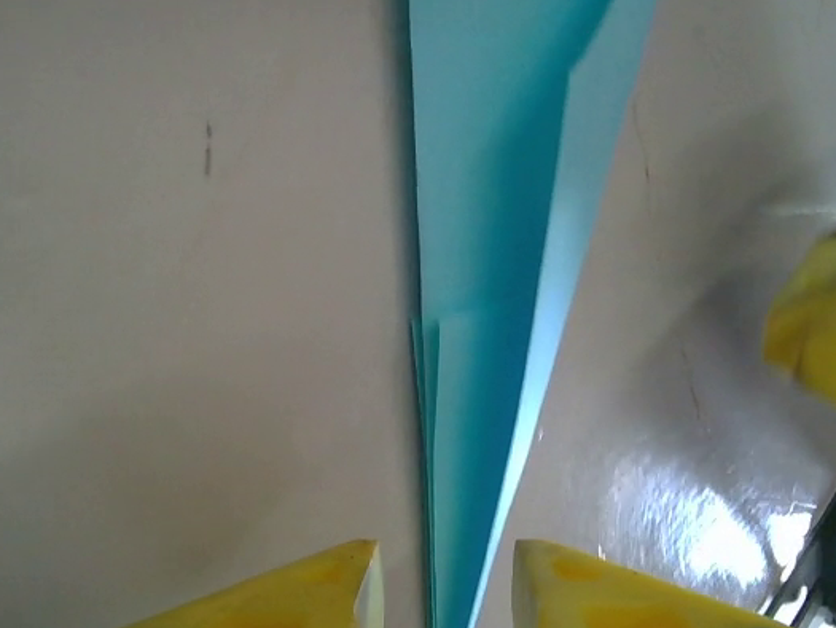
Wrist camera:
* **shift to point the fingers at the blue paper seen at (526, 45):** Right: 0.6 in and up: 2.8 in.
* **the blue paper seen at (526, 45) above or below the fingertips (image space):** Above.
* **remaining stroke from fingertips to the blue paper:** 2.8 in.
